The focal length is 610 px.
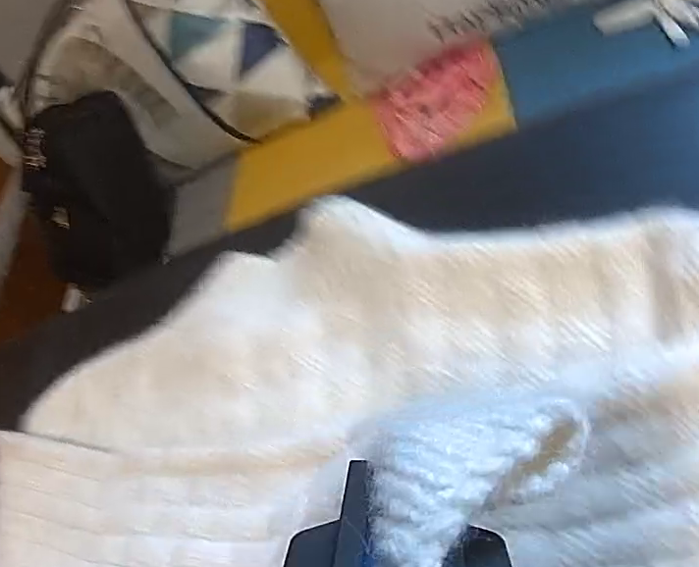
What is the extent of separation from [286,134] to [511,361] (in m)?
0.622

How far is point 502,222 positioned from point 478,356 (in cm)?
7.2

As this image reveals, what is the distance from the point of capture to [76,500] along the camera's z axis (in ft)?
0.970

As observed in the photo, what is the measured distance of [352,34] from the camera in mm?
649

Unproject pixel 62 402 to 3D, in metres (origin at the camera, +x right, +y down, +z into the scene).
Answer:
(-0.192, 0.076, 0.367)

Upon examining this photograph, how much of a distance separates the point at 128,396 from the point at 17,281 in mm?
786

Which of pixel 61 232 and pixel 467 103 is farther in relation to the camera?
pixel 61 232

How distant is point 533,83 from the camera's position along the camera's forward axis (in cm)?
56.8

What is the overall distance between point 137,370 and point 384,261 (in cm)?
17.1

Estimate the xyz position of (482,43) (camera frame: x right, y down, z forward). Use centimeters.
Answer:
(14.1, -26.4, 61.7)

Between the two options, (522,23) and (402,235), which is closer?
(402,235)

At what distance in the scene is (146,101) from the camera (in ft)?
2.424

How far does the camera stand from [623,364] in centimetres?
17.4

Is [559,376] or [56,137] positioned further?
[56,137]

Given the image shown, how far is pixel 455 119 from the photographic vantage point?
1.958ft

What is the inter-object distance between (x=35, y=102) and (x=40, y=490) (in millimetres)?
675

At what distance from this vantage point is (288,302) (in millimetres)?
292

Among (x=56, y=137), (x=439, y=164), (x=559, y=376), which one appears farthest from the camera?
(x=56, y=137)

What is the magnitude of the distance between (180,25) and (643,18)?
514mm

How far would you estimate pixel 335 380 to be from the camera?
257mm

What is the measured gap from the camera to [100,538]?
0.266 metres

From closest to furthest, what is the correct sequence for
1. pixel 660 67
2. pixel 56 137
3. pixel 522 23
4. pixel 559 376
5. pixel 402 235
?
pixel 559 376, pixel 402 235, pixel 660 67, pixel 522 23, pixel 56 137

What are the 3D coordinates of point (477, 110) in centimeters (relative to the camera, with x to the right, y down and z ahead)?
(12.7, -17.7, 58.9)
